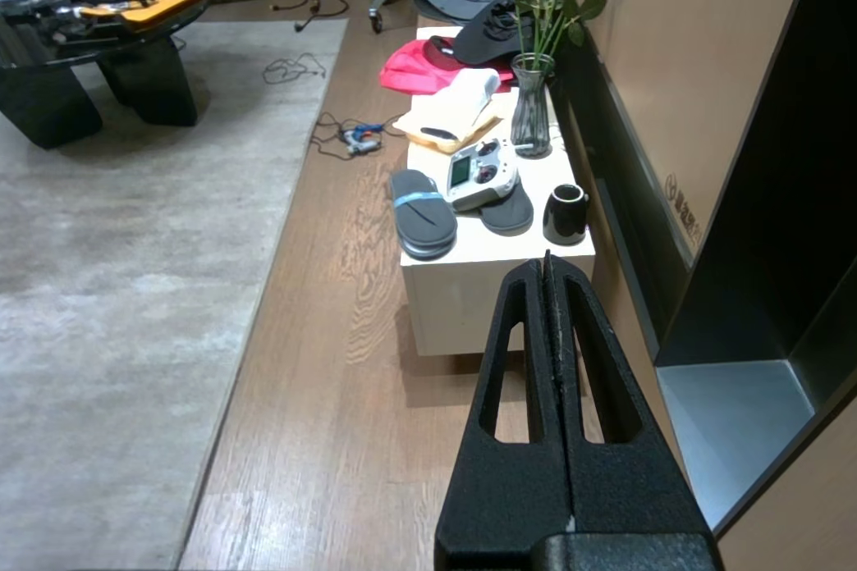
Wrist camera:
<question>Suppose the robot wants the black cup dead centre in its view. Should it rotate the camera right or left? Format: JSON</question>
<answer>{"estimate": "right"}</answer>
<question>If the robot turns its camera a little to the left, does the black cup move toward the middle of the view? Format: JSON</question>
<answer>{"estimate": "no"}</answer>
